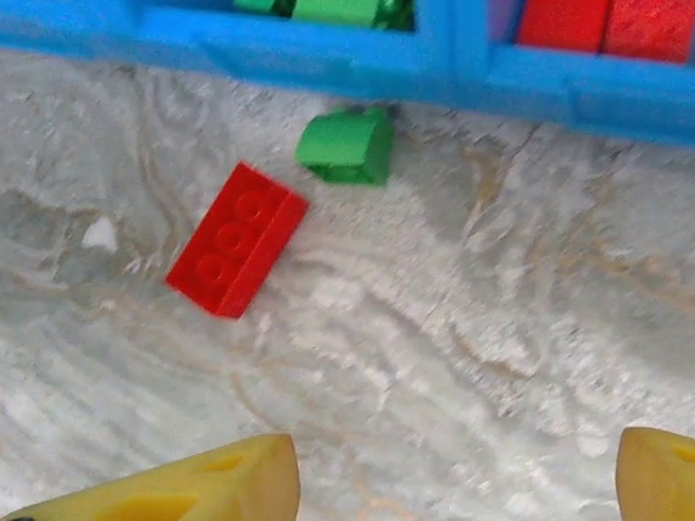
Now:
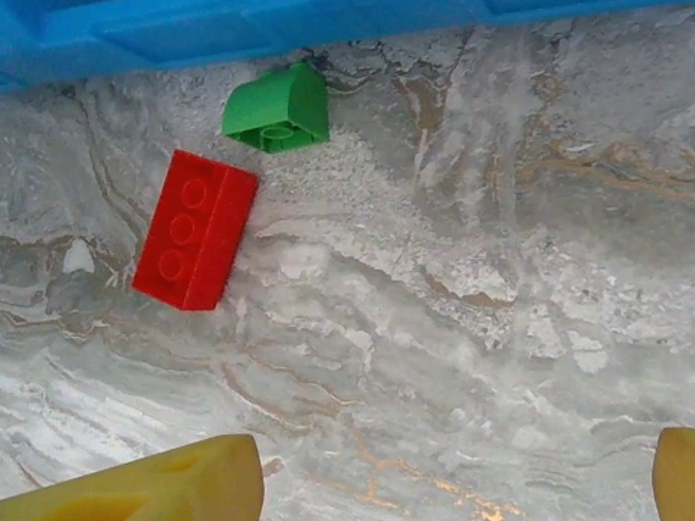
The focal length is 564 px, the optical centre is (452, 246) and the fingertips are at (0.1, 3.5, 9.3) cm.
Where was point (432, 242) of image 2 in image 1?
[466, 304]
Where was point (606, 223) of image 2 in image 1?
[629, 325]
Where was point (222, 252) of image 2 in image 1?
[262, 267]
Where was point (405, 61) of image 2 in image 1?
[473, 132]
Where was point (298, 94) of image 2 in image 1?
[375, 142]
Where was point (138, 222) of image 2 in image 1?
[175, 214]
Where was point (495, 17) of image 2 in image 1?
[578, 125]
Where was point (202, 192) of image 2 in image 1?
[256, 207]
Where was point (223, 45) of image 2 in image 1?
[312, 78]
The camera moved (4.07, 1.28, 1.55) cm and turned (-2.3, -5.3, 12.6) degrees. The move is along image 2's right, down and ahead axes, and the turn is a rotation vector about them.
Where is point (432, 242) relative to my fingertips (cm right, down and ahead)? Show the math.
Same point in image 1: (466, 304)
Lens distortion: small
With the camera's turn undone = (466, 304) rotated by (2.3, 5.3, -12.6) degrees = (528, 272)
Shift in x = 528 − 432 = 96 px
Pixels from centre = 528 − 452 = 76 px
Depth = (focal length × move right − pixels from centre × move ahead) / shift = (564 × 4.07 − 76 × 1.55) / 96 = (2295.48 − 117.8) / 96 = 2177.68 / 96 = 22.7 cm
Right of the camera = (x − centre x) × depth / focal length = (432 − 452) × 22.7 / 564 = -0.8 cm
Down from the camera = (y − centre y) × depth / focal length = (242 − 246) × 22.7 / 564 = -0.2 cm
From the fingertips = (right, down, depth) − fingertips = (-0.8, -0.2, 22.7) − (0.1, 3.5, 9.3) = (-0.9, -3.7, 13.4) cm
Between the fingers? no
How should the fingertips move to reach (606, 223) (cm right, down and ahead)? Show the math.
Same point in image 1: (629, 325)
Lens distortion: small
With the camera's turn undone = (629, 325) rotated by (2.3, 5.3, -12.6) degrees = (698, 257)
Shift in x = 698 − 606 = 92 px
Pixels from centre = 698 − 452 = 246 px
Depth = (focal length × move right − pixels from centre × move ahead) / shift = (564 × 4.07 − 246 × 1.55) / 92 = (2295.48 − 381.3) / 92 = 1914.18 / 92 = 20.8 cm
Right of the camera = (x − centre x) × depth / focal length = (606 − 452) × 20.8 / 564 = 5.7 cm
Down from the camera = (y − centre y) × depth / focal length = (223 − 246) × 20.8 / 564 = -0.8 cm
From the fingertips = (right, down, depth) − fingertips = (5.7, -0.8, 20.8) − (0.1, 3.5, 9.3) = (5.6, -4.3, 11.5) cm
Between the fingers? no
